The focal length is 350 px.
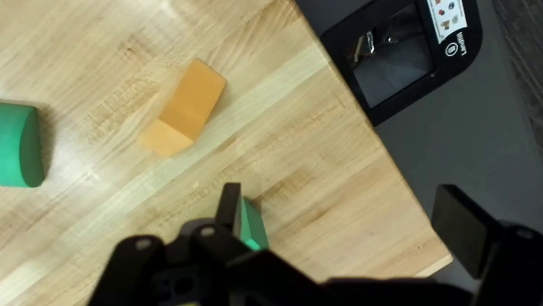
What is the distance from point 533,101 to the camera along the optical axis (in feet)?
5.50

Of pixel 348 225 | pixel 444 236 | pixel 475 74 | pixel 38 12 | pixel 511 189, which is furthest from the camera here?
pixel 511 189

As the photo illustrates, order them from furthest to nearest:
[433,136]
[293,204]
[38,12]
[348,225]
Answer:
1. [433,136]
2. [348,225]
3. [293,204]
4. [38,12]

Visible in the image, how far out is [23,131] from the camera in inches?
12.09

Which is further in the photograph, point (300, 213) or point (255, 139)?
point (300, 213)

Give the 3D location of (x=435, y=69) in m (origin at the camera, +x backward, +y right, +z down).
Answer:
(-0.902, 0.418, -0.214)

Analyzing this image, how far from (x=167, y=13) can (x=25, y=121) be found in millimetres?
156

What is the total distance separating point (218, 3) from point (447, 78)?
2.577ft

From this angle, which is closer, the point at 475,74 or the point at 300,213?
the point at 300,213

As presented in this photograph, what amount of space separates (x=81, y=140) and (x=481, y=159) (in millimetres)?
1922

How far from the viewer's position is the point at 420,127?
5.343 feet

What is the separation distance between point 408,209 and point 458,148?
1.48m

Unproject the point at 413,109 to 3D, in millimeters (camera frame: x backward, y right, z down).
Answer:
(-1579, 639, -193)

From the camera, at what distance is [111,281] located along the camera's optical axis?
0.295 ft

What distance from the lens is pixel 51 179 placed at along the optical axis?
0.36 m

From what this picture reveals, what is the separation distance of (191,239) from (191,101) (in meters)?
0.23

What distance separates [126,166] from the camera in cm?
36.5

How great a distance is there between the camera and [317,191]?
16.51 inches

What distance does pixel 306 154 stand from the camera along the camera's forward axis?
39.5 cm

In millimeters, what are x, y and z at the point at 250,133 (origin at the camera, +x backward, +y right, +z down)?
(-373, -22, -21)

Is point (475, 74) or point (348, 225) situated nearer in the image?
point (348, 225)

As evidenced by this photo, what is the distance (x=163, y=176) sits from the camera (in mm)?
376

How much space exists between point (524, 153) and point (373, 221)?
1808mm
